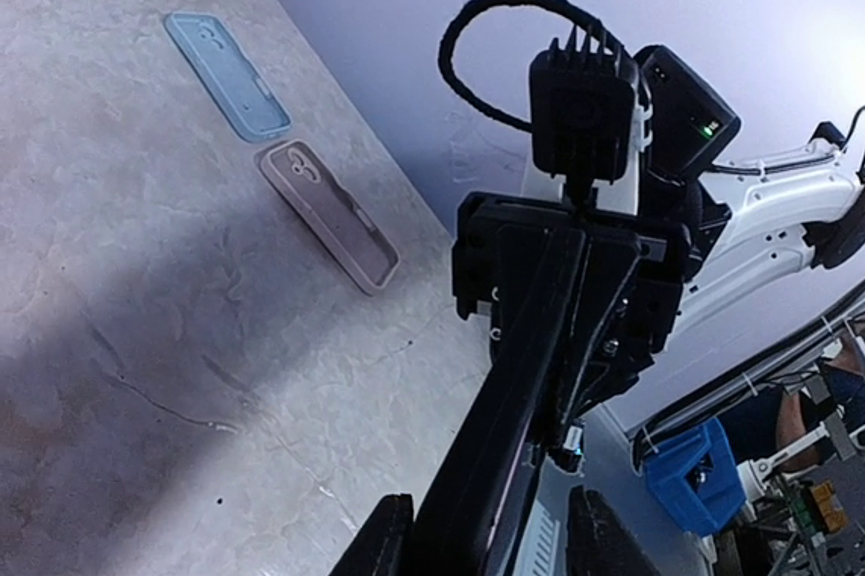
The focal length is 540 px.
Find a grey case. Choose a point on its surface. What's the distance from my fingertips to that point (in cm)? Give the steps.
Where the fingertips would meet: at (491, 514), depth ≈ 9.4 cm
Grey case: at (293, 169), depth ≈ 44.7 cm
Forward = object depth - fingertip depth = 44.7 - 9.4 = 35.3 cm
Right of the fingertips ≈ -17.0 cm
Down from the fingertips ≈ -12.1 cm
Straight-line distance = √(forward² + right² + down²) = √(35.3² + (-17.0)² + (-12.1)²) = 41.0 cm
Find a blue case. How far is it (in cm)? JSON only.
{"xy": [232, 81], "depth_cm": 42.1}
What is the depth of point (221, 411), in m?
0.252
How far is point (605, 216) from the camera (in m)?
0.222
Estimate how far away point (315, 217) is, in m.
0.431
